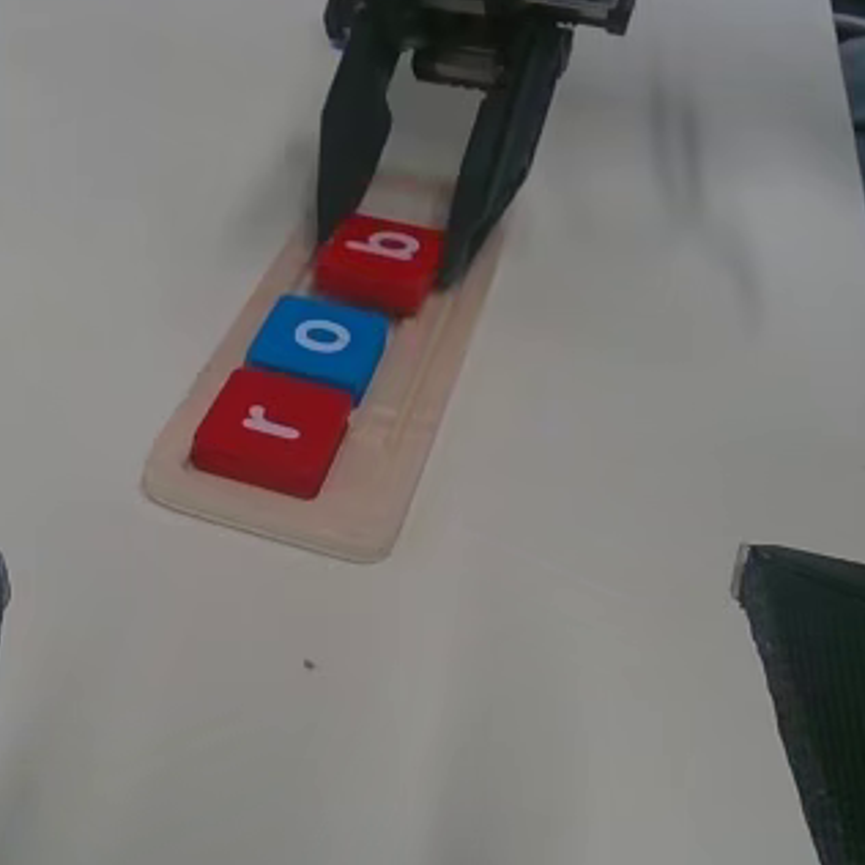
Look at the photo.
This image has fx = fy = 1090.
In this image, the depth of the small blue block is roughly 28 centimetres.
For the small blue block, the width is 3 centimetres.
